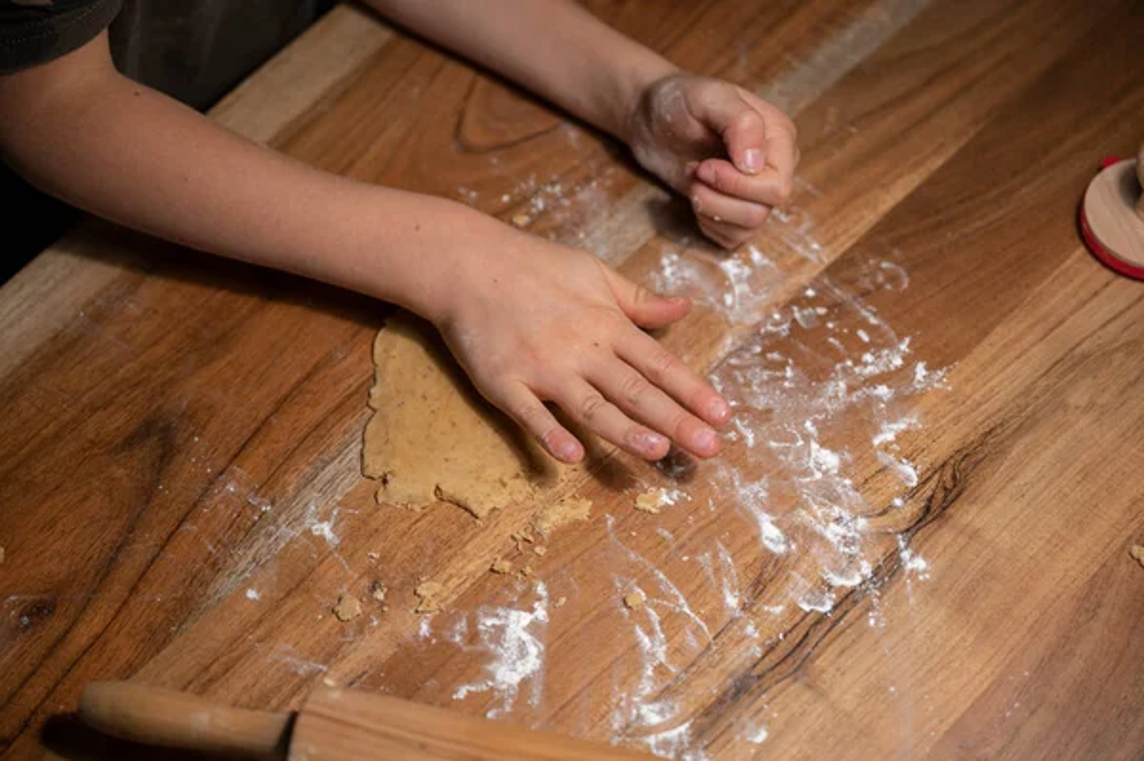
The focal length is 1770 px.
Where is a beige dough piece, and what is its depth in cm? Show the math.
Location: (443, 431)
Edge pixels: (374, 342), (510, 504)
Span in the image = √((510 - 374)² + (504 - 342)²) = 212 px
Real span ≈ 8.8 cm
Distance from the camera = focal length × real span / span in the image = 1770 × 8.8 / 212 = 73.5 cm
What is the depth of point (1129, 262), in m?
0.771
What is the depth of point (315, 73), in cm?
84.2
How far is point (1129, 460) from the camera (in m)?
0.731
